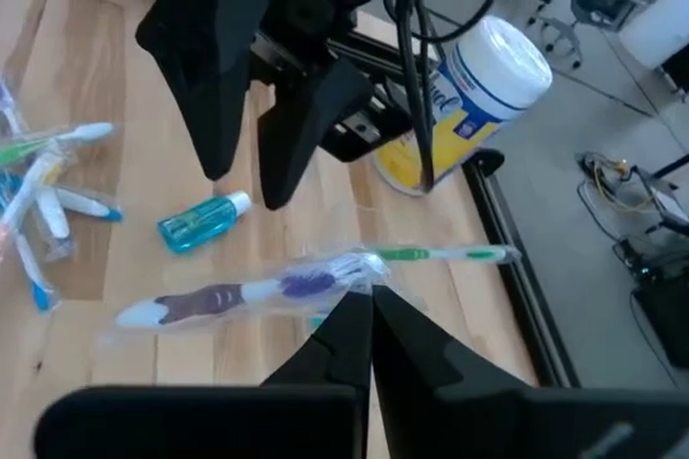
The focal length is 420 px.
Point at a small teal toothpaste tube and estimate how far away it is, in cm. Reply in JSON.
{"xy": [190, 228], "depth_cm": 37.2}
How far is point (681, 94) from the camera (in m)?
5.424
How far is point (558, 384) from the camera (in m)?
0.502
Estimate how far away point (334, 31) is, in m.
0.202
